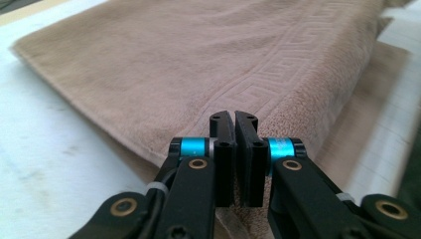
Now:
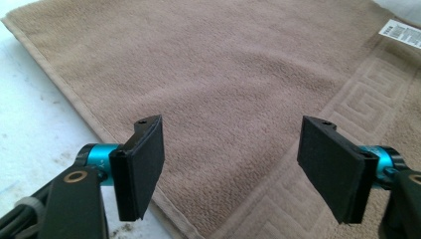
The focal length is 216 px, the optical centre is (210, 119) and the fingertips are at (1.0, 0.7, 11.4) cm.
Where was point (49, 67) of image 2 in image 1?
[51, 79]
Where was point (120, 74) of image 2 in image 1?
[108, 80]
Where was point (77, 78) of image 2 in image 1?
[74, 86]
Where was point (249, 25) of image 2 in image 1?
[210, 28]
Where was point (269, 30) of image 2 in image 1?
[226, 26]
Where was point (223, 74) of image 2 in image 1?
[187, 64]
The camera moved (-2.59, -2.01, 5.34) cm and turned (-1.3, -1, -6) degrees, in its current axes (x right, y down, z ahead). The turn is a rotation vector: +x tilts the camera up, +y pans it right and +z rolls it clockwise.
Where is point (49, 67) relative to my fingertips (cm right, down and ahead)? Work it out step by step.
Same point in image 1: (51, 79)
Lens distortion: small
Corrected for the turn = (51, 79) rotated by (1.3, 1, 6) degrees = (61, 58)
Parallax in x = 61 - 49 = 12 px
Pixels from centre = 61 - 210 = -149 px
Depth = (focal length * move right - pixels from centre * move ahead) / parallax = (216 * (-2.59) - (-149) * 5.34) / 12 = (-559.44 - (-795.66)) / 12 = 236.22 / 12 = 19.7 cm
Right of the camera: about -14.9 cm
Down from the camera: about -4.8 cm
Offset = (right, down, depth) - fingertips = (-14.9, -4.8, 19.7) - (1.0, 0.7, 11.4) = (-15.9, -5.5, 8.3) cm
Between the fingers? no
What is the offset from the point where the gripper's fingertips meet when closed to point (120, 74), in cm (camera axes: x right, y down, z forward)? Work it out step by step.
Same point in image 1: (108, 80)
Lens distortion: small
Corrected for the turn = (108, 80) rotated by (1.3, 1, 6) degrees = (117, 65)
Parallax in y = 65 - 74 = -9 px, too small to triangulate
Estimated depth: about 20.0 cm
Right of the camera = (x - centre x) * depth / focal length = (120 - 210) * 20.0 / 216 = -8.3 cm
Down from the camera = (y - centre y) * depth / focal length = (74 - 119) * 20.0 / 216 = -4.2 cm
Offset = (right, down, depth) - fingertips = (-8.3, -4.2, 20.0) - (1.0, 0.7, 11.4) = (-9.3, -4.9, 8.6) cm
Between the fingers? no
